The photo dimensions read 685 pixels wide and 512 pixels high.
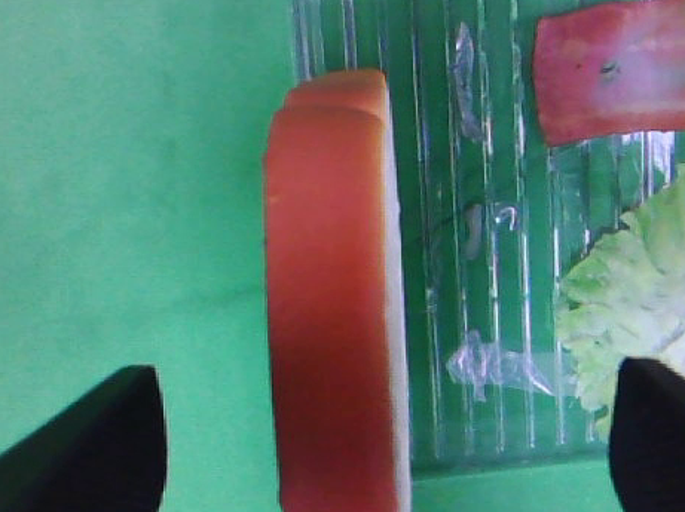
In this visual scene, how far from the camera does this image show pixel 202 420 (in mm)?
258

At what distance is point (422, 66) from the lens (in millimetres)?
236

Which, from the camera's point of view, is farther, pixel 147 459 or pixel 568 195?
pixel 568 195

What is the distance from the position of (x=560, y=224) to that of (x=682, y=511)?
161 millimetres

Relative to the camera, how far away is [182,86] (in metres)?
0.234

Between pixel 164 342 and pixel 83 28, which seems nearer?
pixel 83 28

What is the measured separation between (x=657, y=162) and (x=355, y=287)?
0.173 m

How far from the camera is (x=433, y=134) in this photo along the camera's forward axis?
240 mm

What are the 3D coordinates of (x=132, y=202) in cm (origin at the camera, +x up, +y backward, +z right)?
(1.7, -24.1, -6.7)

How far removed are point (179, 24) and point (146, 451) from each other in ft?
0.513

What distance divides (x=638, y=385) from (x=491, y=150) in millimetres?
145

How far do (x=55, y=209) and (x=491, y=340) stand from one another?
5.93 inches

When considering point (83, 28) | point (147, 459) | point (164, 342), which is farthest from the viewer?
point (164, 342)

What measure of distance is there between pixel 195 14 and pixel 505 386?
6.42 inches

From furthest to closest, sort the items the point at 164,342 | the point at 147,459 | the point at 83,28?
the point at 164,342, the point at 83,28, the point at 147,459

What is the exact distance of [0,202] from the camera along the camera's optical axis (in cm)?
24.0

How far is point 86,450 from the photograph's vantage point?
3.73 inches

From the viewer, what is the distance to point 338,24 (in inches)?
9.13

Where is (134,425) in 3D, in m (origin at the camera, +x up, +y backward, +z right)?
(-0.024, -0.108, -0.029)

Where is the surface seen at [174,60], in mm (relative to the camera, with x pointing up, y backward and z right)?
(62, -232, -53)

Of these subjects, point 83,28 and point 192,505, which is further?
point 192,505

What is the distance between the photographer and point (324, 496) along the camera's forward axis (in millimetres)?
117

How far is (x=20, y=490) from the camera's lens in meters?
0.084
